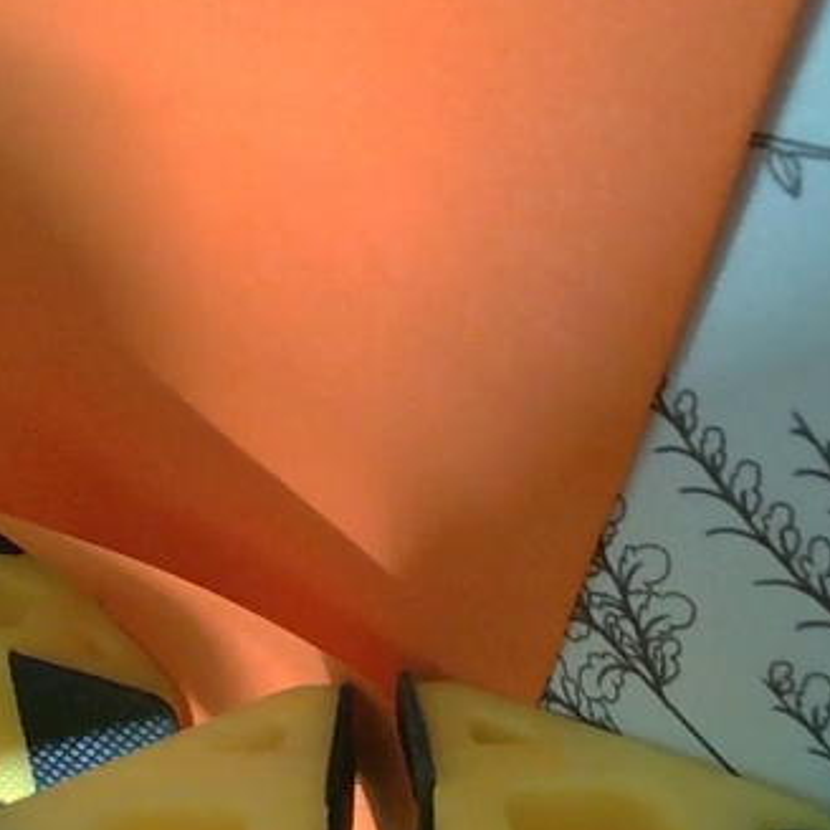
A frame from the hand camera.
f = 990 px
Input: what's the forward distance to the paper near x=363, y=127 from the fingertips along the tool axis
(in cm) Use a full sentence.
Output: For the fingertips to be even with the paper near x=363, y=127, the arm must advance 0.7 cm.
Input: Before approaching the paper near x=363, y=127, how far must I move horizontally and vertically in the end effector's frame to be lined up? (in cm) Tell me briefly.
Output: It's 0.2 cm left and 5.5 cm up.
